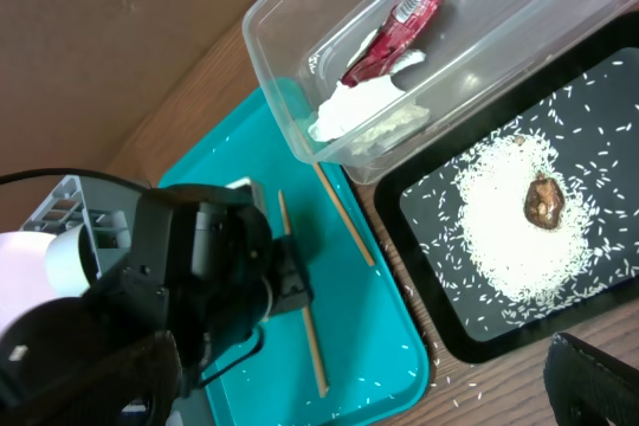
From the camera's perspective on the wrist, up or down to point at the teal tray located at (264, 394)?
Down.
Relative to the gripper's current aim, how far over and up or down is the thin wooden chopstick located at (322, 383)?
1.7 in to the left and 10.8 in down.
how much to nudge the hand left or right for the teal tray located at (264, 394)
4.6 in to the left.
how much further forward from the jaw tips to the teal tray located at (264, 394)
Around 10.0 in.
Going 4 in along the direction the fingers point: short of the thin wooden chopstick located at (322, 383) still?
Yes.
